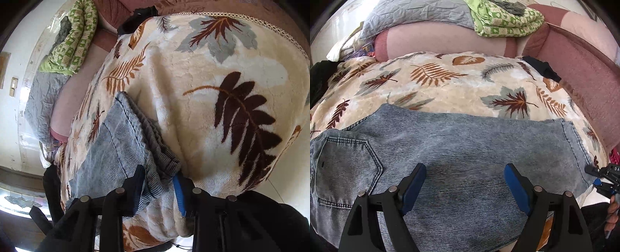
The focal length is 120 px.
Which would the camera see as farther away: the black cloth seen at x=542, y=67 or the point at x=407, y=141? The black cloth seen at x=542, y=67
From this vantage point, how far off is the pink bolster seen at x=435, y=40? 419 millimetres
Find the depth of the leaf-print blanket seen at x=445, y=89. 250 millimetres
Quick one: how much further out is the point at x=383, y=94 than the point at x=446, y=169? 99 millimetres
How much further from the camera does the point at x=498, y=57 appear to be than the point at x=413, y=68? 172 millimetres
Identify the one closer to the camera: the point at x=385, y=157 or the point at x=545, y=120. The point at x=385, y=157
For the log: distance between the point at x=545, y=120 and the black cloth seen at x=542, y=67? 394 millimetres
